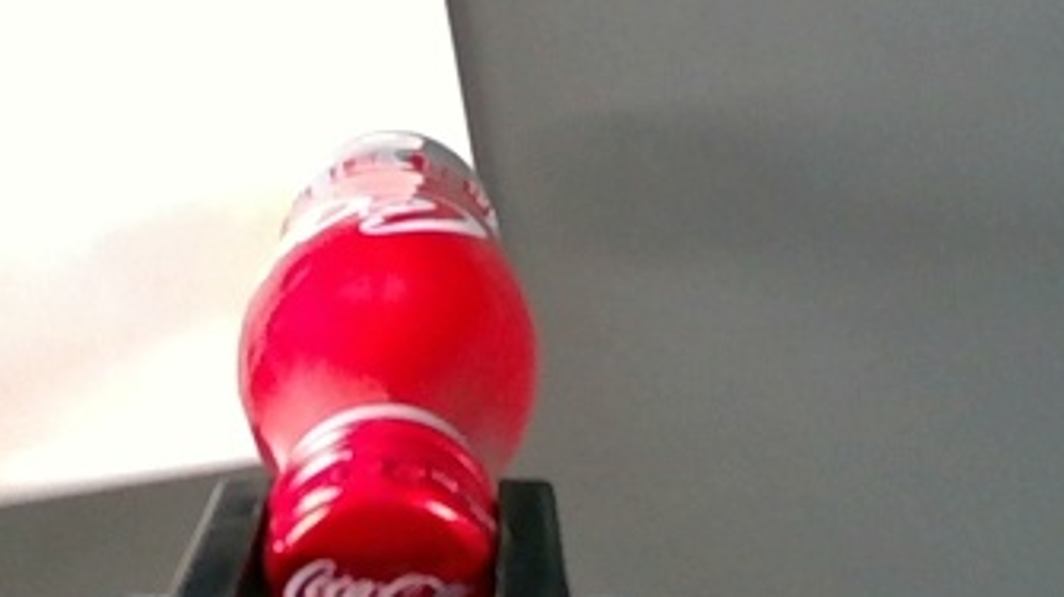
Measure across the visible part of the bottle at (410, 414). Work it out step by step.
True size ≈ 4.1 cm
Edges: (249, 414), (528, 414)
Size in pixels = 528 - 249 = 279 px
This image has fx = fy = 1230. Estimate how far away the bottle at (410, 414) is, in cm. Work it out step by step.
Depth = focal length × true size / size in pixels = 1230 × 4.1 / 279 = 18.1 cm
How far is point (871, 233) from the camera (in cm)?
44.7
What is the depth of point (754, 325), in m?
0.453
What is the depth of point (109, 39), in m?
0.434
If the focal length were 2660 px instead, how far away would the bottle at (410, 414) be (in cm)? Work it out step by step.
Depth = focal length × true size / size in pixels = 2660 × 4.1 / 279 = 39.1 cm
